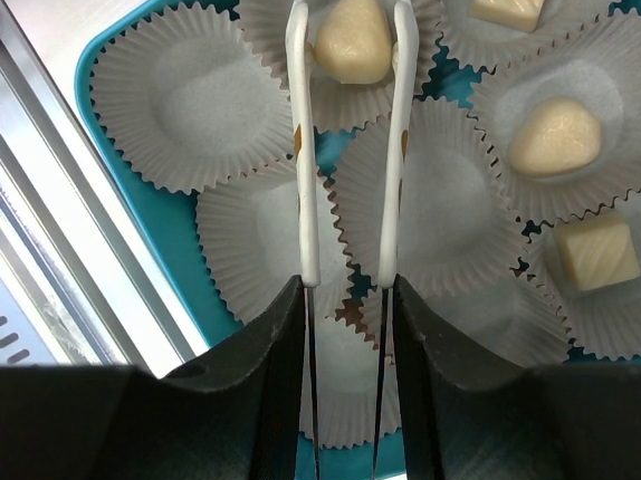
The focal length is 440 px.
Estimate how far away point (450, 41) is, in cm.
15.0
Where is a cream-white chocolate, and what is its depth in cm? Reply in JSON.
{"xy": [353, 42], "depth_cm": 15.2}
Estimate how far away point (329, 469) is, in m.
0.174
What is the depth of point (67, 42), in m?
0.203
